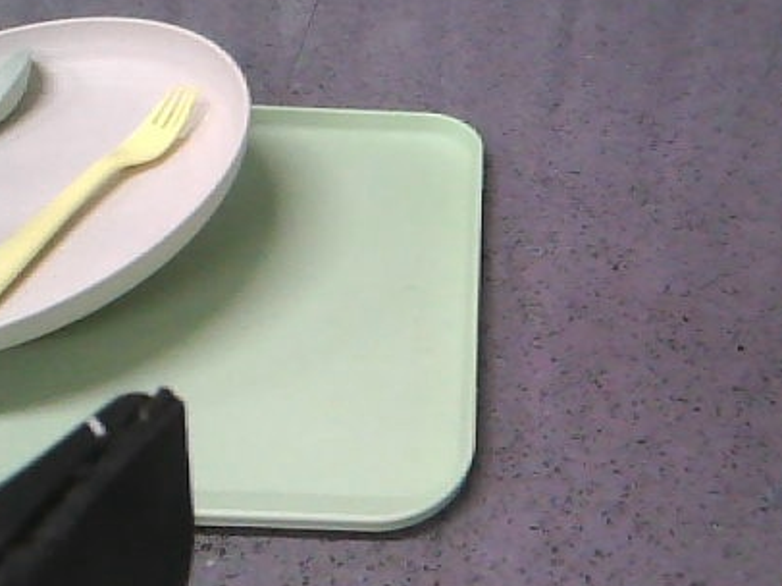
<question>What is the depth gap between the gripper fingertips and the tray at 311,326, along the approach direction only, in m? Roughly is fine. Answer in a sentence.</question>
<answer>Projected onto the approach axis, the distance from the fingertips to the tray at 311,326 comes to 0.26m.</answer>
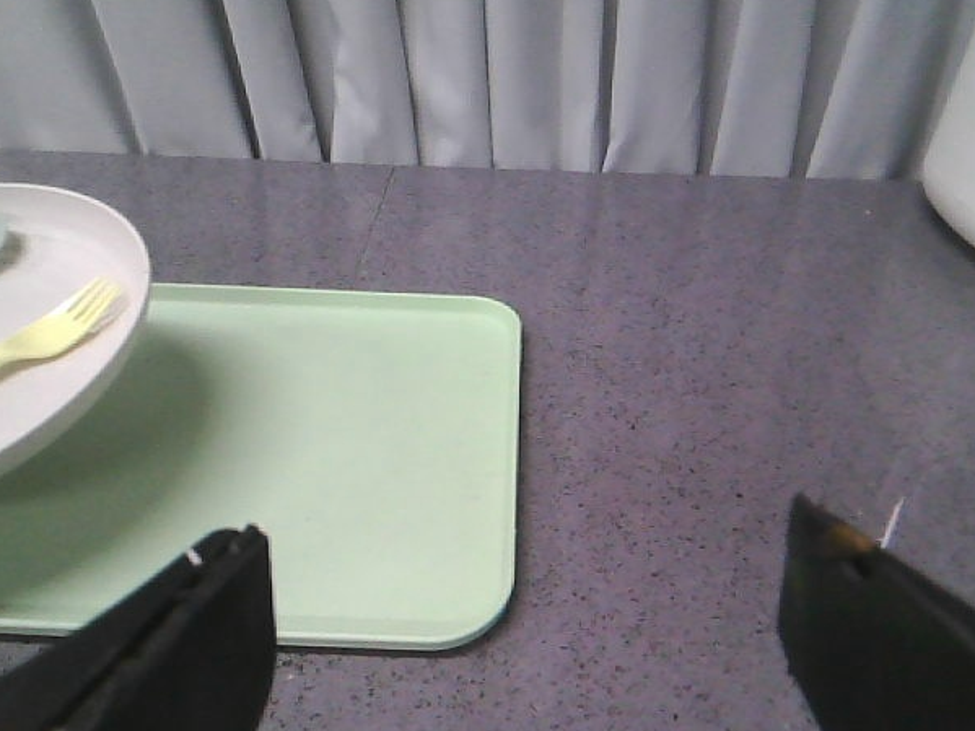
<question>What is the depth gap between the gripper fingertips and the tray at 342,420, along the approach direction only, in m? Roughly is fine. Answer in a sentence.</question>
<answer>Projected onto the approach axis, the distance from the fingertips to the tray at 342,420 comes to 0.31m.</answer>
